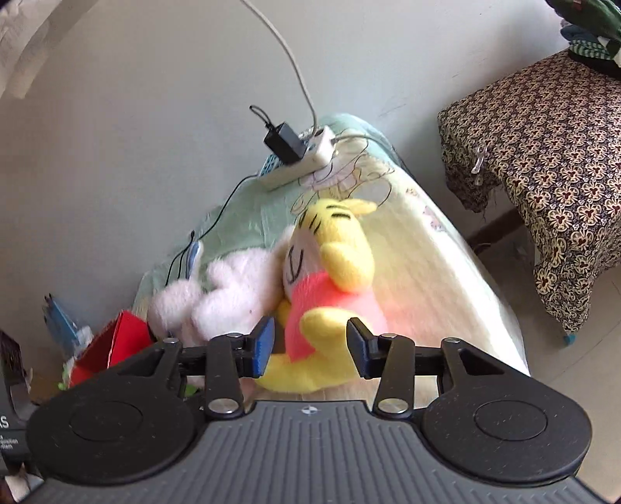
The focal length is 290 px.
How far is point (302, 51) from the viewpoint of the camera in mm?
507

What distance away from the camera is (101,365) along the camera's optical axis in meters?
0.43

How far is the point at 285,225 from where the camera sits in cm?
45.3

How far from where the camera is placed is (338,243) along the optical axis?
21.4 cm

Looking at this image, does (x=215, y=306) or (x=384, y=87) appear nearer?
(x=215, y=306)

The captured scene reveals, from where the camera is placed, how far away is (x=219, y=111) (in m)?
0.57

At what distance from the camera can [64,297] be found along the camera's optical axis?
2.697 ft

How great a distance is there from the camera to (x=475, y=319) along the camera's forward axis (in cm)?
19.9

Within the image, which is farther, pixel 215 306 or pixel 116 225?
pixel 116 225

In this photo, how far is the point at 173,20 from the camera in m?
0.41

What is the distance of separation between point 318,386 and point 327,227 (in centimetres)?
12.7

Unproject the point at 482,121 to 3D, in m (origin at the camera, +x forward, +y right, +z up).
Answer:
(0.485, 0.359, 0.269)

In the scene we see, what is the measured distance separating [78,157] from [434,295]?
32.31 inches

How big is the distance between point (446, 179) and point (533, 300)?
0.52m

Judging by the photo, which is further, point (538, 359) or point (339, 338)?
point (538, 359)

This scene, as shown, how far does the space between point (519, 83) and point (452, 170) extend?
1.060ft

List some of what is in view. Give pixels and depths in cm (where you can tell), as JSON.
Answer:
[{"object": "red box", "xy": [113, 345], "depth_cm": 30.4}, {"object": "white rabbit", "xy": [217, 295]}]

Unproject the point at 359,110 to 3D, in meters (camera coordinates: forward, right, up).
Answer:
(0.612, 0.115, 0.324)
